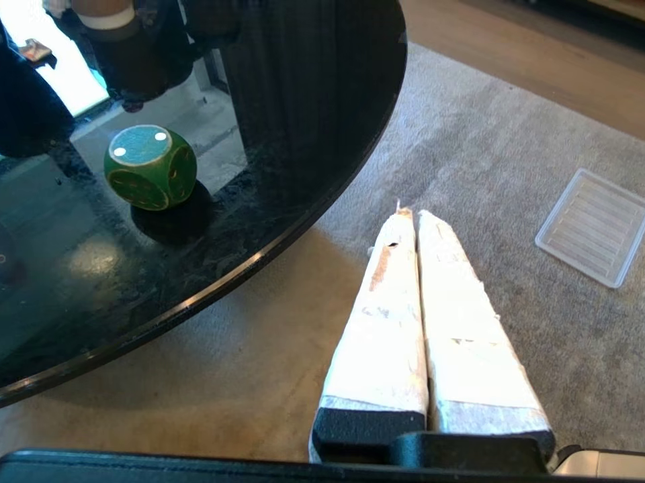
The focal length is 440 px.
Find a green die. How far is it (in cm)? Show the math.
Location: (149, 159)
Edges: (137, 206), (163, 128)
Size in the image = √((163 - 137)² + (206 - 128)²) = 82 px
Real size ≈ 6.6 cm
Depth = focal length × real size / size in the image = 440 × 6.6 / 82 = 35.4 cm
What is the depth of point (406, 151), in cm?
104.3
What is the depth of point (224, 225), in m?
0.357
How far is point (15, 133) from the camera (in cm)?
40.3
